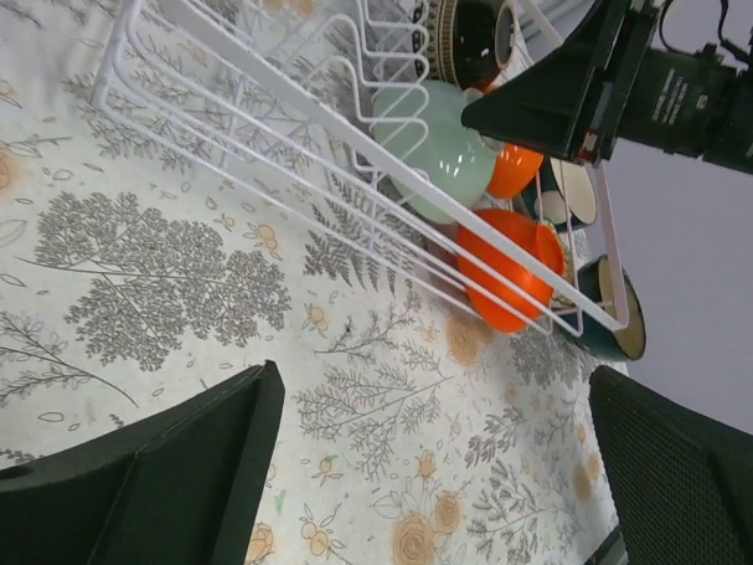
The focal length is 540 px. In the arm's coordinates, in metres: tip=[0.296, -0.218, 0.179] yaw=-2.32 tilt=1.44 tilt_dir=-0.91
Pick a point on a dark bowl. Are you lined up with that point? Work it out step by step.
Dark bowl: at (470, 25)
Spot straight below the gripper: (158, 454)
Gap right in the image ≈ 0.113 m
Gap up in the image ≈ 0.338 m
Image right, in the arm's axes = (cos(yaw), sin(yaw)) = (cos(-2.32), sin(-2.32)) = (-0.681, -0.732)
Image up, in the arm's axes = (-sin(yaw), cos(yaw)) = (0.732, -0.681)
Move = gap right · image right + gap up · image up = 0.113 · (-0.681, -0.732) + 0.338 · (0.732, -0.681) = (0.170, -0.313) m
Goal = tip + move = (0.296, -0.218) + (0.170, -0.313) = (0.466, -0.531) m
Distance to move = √(0.170² + (-0.313)²) = 0.356 m
Lined up (within 0.02 m)? 0.356 ≥ 0.02, so no
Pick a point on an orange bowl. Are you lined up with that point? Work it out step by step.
Orange bowl: at (534, 236)
Spot straight below the gripper: (158, 454)
Gap right in the image ≈ 0.225 m
Gap up in the image ≈ 0.206 m
Image right, in the arm's axes = (cos(yaw), sin(yaw)) = (cos(-2.32), sin(-2.32)) = (-0.681, -0.732)
Image up, in the arm's axes = (-sin(yaw), cos(yaw)) = (0.732, -0.681)
Move = gap right · image right + gap up · image up = 0.225 · (-0.681, -0.732) + 0.206 · (0.732, -0.681) = (-0.002, -0.305) m
Goal = tip + move = (0.296, -0.218) + (-0.002, -0.305) = (0.294, -0.523) m
Distance to move = √((-0.002)² + (-0.305)²) = 0.305 m
Lined up (within 0.02 m)? 0.305 ≥ 0.02, so no
